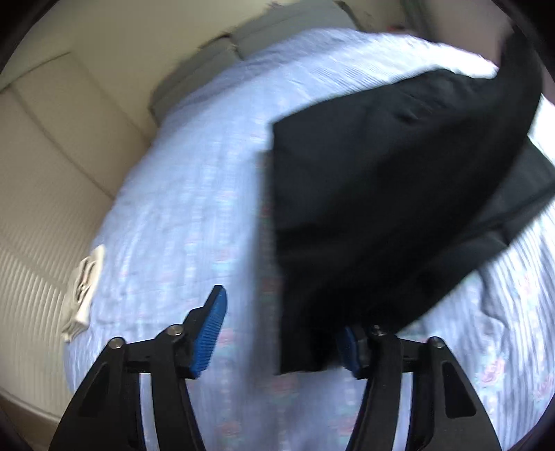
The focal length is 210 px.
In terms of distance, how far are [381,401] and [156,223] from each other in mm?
433

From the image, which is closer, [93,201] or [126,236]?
[126,236]

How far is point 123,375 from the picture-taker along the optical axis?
48 mm

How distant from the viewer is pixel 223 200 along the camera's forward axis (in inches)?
11.01

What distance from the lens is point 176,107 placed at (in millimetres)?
1305

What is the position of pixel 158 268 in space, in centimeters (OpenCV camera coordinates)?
(-17.2, 4.9, 27.9)

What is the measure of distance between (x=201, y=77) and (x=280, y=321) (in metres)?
1.676

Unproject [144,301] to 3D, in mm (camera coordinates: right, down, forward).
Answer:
(-187, 96, 255)

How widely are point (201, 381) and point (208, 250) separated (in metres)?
0.143

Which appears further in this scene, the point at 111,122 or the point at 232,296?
the point at 111,122

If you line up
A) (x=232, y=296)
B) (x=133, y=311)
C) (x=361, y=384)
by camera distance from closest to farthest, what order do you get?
(x=361, y=384) < (x=232, y=296) < (x=133, y=311)

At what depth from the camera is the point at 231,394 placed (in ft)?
0.443

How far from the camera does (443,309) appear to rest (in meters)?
0.099

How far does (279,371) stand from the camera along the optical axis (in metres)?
0.128

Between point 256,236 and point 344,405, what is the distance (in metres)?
0.169

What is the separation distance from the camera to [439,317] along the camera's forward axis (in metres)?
0.097

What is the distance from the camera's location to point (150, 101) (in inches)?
52.30

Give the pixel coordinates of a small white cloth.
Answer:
(85, 281)
